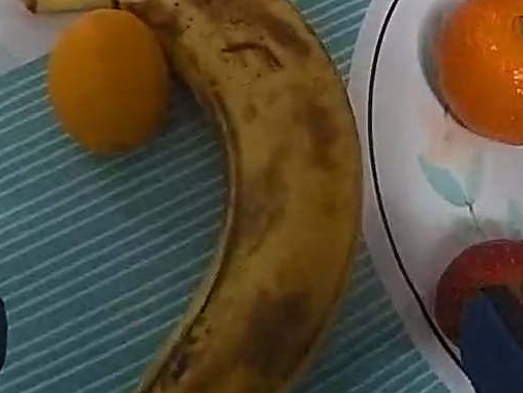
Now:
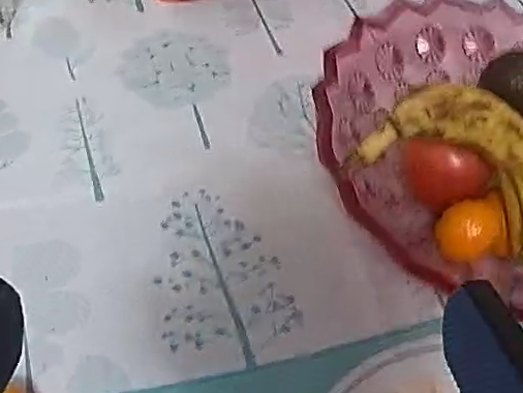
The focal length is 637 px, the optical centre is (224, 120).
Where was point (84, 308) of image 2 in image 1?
out of view
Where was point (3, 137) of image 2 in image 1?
out of view
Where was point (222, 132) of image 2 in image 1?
out of view
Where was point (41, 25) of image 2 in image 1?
out of view
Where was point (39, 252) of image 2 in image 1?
out of view
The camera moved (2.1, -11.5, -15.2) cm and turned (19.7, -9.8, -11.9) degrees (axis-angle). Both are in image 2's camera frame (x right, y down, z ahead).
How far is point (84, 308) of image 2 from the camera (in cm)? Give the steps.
Match in image 1: out of view, so can't triangulate
Estimated depth: about 36.6 cm
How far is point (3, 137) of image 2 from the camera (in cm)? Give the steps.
Match in image 1: out of view, so can't triangulate
Estimated depth: about 44.7 cm
